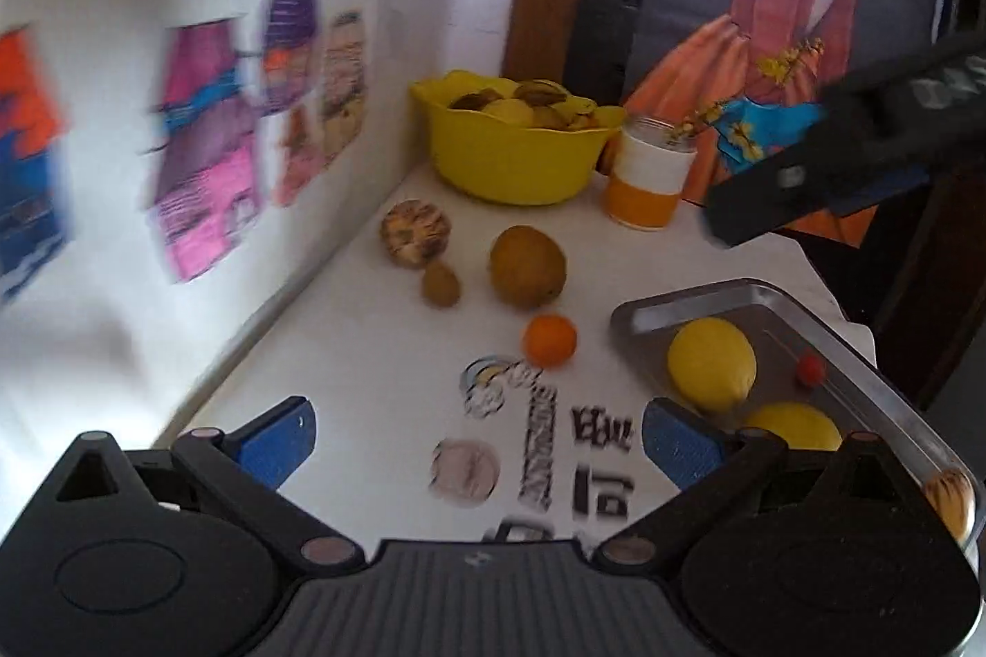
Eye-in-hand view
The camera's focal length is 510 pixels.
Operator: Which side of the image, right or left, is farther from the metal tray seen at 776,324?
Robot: left
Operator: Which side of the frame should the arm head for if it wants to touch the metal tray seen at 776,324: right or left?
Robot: right
